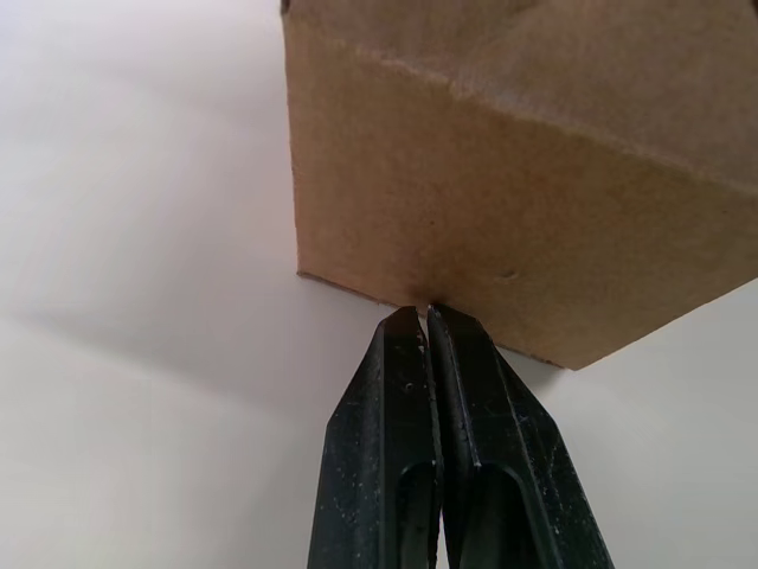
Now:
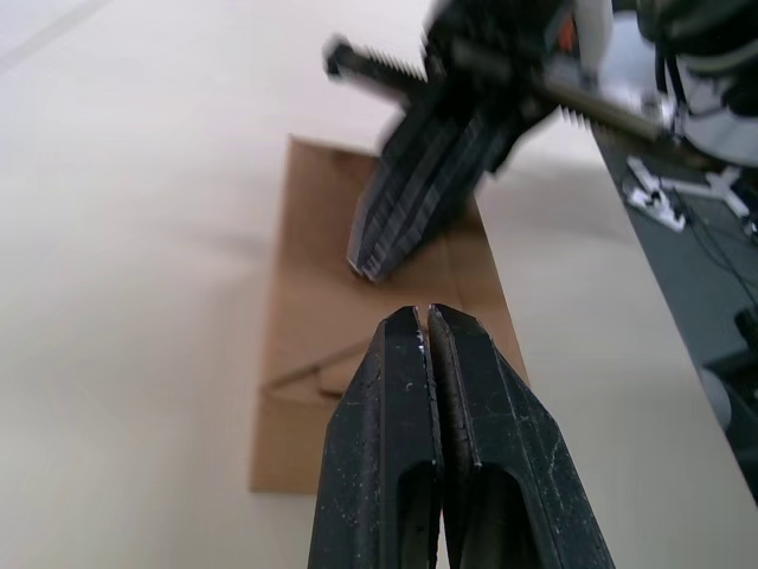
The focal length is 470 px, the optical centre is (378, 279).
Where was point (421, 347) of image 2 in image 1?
on the gripper
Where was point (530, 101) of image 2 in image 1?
moved
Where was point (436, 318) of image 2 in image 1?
on the gripper
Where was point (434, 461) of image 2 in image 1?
on the gripper
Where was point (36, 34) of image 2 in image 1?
out of view
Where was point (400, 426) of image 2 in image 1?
on the gripper
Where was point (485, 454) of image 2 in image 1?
on the gripper
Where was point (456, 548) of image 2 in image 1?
on the gripper
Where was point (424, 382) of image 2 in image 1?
on the gripper
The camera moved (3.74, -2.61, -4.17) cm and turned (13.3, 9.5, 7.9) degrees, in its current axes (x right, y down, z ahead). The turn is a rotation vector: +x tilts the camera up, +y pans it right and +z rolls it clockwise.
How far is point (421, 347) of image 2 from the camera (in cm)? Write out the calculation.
Same point in image 1: it moves with the camera, so can't triangulate
Estimated depth ≈ 7.5 cm
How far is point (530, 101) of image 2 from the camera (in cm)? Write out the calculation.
Same point in image 1: it moved, so can't triangulate
Estimated depth ≈ 13.8 cm
